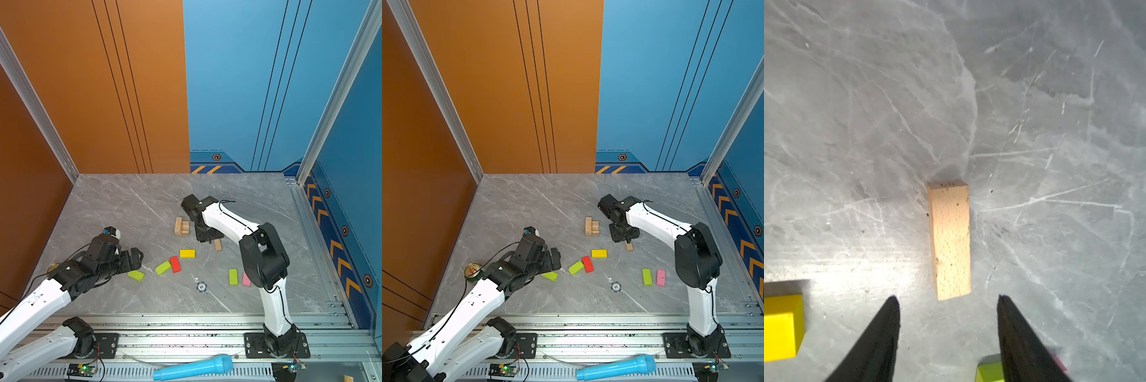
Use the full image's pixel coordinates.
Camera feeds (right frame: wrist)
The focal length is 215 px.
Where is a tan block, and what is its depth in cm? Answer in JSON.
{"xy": [950, 241], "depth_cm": 14.1}
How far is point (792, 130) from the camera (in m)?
0.117
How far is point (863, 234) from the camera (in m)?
0.139
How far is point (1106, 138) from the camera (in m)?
0.176
